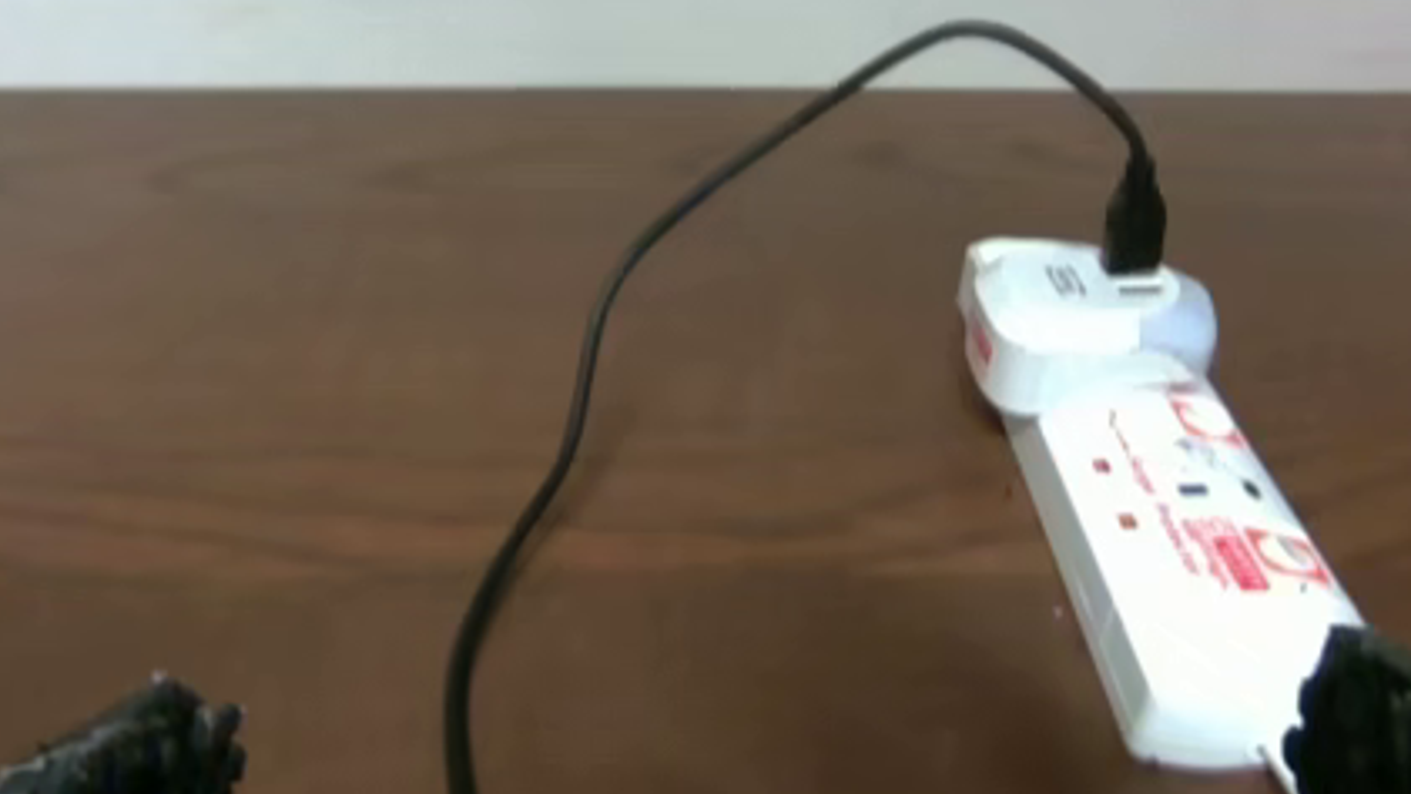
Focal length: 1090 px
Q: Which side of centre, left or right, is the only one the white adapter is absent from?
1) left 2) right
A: 1) left
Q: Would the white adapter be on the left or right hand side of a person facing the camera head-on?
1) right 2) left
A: 2) left
